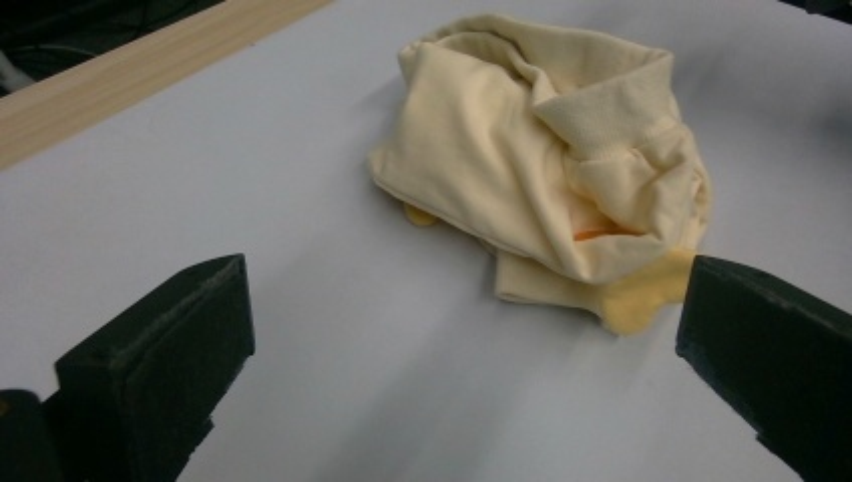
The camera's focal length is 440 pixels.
Along the camera's viewing axis, the garment at (543, 159) is 189 millimeters out.
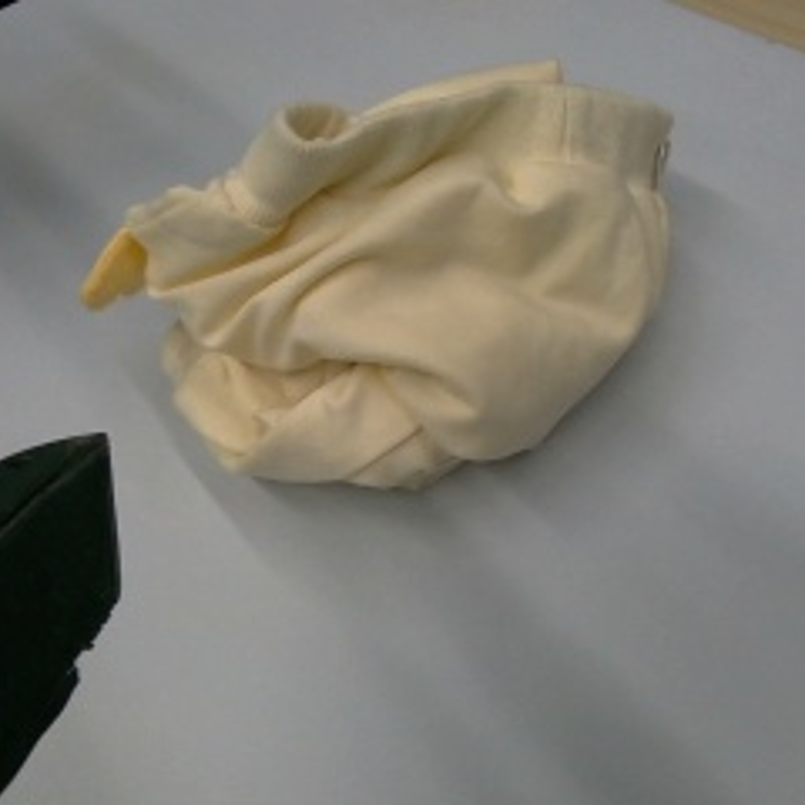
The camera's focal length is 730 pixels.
Along the camera's viewing axis, the garment at (427, 286) is 204 millimeters out.
